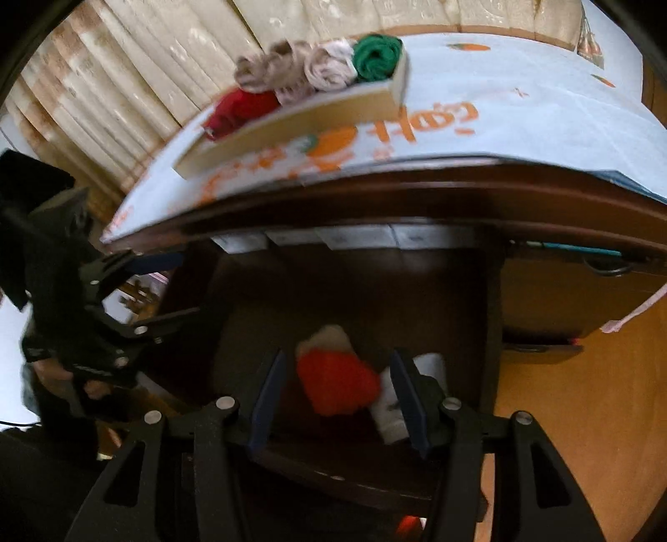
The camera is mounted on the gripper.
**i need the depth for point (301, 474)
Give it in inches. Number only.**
5.7

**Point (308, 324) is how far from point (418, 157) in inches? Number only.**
8.7

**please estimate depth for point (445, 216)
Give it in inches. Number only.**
6.8

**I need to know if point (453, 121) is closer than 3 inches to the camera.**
Nope

